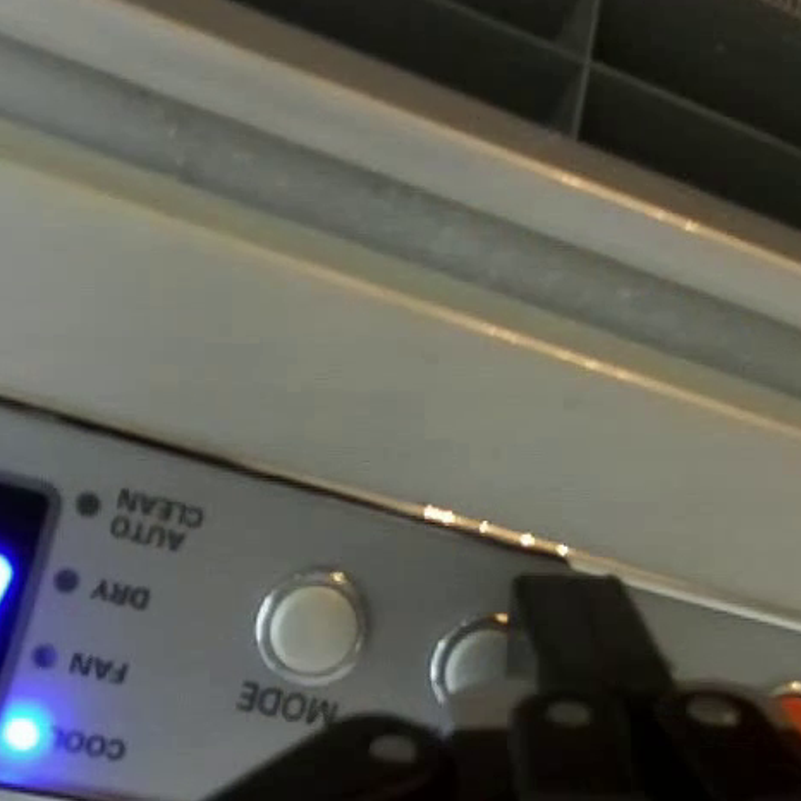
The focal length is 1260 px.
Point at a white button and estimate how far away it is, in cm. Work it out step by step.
Location: (315, 614)
Edge pixels: (260, 627), (363, 627)
Size in the image = 363 − 260 = 103 px
Physical size ≈ 1.4 cm
Depth = focal length × physical size ÷ size in the image = 1260 × 1.4 ÷ 103 = 17.1 cm
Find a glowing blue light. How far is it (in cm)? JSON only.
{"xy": [24, 731], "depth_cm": 16.1}
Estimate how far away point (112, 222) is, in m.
0.150
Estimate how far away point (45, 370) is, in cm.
15.2
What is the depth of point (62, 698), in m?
0.161
